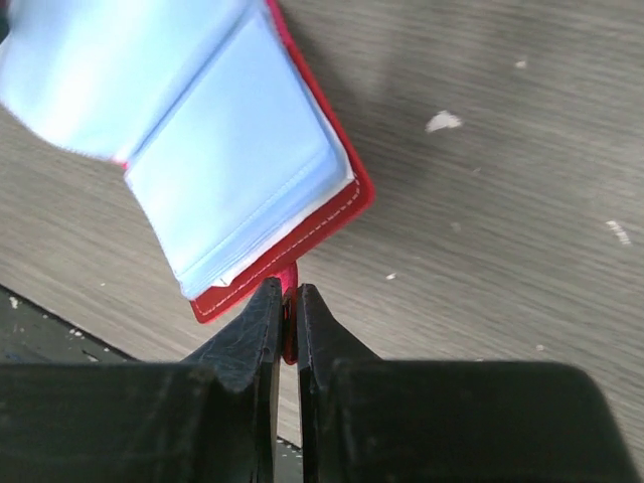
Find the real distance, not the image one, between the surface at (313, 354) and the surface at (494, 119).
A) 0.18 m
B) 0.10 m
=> B
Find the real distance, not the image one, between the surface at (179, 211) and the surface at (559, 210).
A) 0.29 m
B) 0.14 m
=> B
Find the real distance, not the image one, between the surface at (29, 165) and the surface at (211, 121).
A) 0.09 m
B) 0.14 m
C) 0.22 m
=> B
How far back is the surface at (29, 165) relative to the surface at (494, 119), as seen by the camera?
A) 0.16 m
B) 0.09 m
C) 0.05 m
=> B
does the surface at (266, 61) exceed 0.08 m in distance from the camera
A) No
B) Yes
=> B
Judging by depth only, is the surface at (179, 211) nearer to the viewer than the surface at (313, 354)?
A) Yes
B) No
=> B
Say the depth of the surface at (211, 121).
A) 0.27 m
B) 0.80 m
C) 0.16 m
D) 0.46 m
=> C
